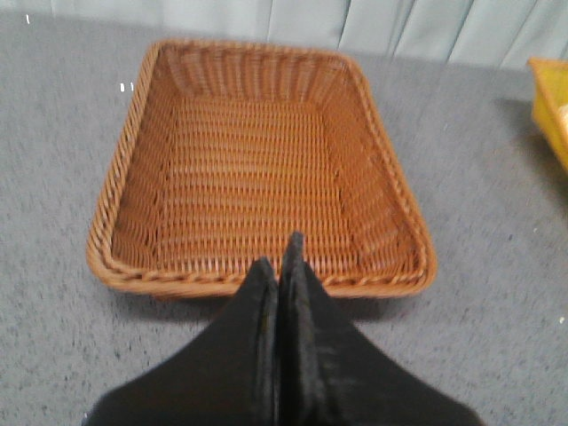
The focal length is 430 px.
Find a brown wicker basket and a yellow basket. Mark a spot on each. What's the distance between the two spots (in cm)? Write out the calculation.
Brown wicker basket: at (251, 144), depth ~ 46.8 cm
Yellow basket: at (551, 73), depth ~ 57.1 cm
Offset across the image ~ 39.7 cm
Depth offset = 57.1 - 46.8 = 10.3 cm
Straight-line distance = sqrt(offset across the image**2 + depth offset**2) = sqrt(39.7**2 + 10.3**2) = 41.0 cm
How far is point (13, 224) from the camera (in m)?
0.366
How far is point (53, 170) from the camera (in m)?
0.416
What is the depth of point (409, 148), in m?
0.526
